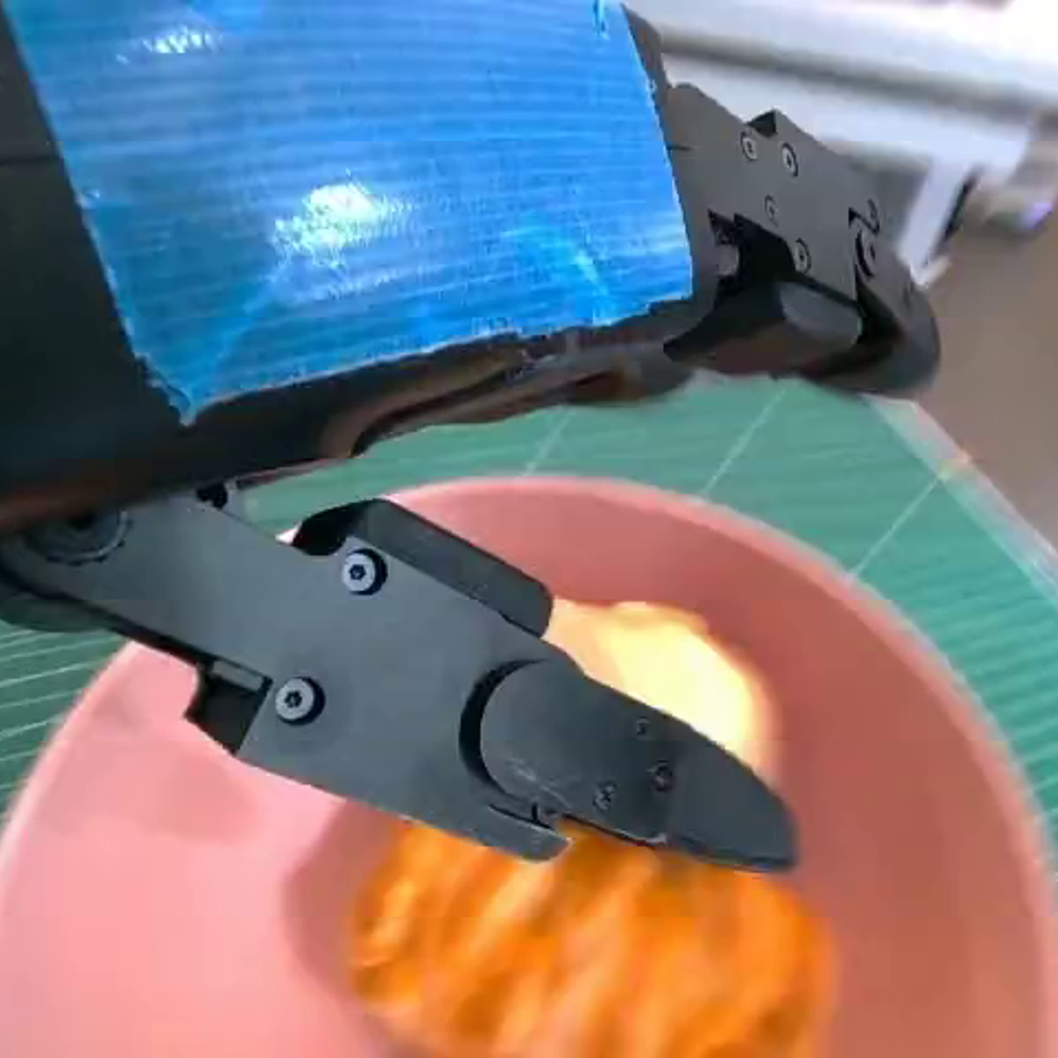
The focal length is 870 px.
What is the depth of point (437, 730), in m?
0.09
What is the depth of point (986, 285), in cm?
199.2
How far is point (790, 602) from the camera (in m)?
0.23
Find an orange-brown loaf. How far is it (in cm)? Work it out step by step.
Pixel: (591, 951)
Opposite edges: (349, 942), (829, 942)
Span in pixels = 829 - 349 = 480 px
Physical span ≈ 10.4 cm
Depth = focal length * physical span / span in pixels = 870 * 10.4 / 480 = 18.9 cm
